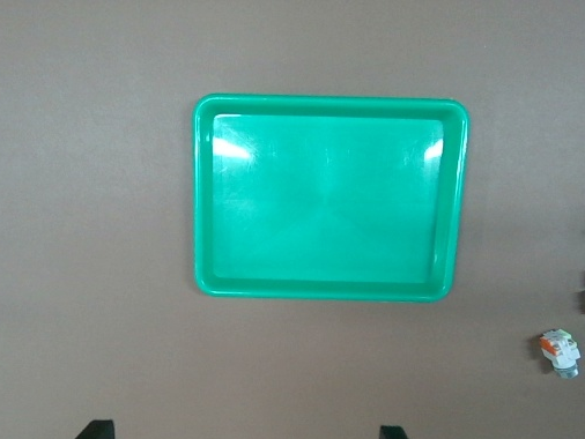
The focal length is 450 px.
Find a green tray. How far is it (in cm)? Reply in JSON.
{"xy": [205, 195], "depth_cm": 57.5}
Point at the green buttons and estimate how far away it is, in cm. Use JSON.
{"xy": [558, 352], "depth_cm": 59.9}
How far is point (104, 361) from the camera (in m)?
0.64
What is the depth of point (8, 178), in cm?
58.7
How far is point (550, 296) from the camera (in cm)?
61.8
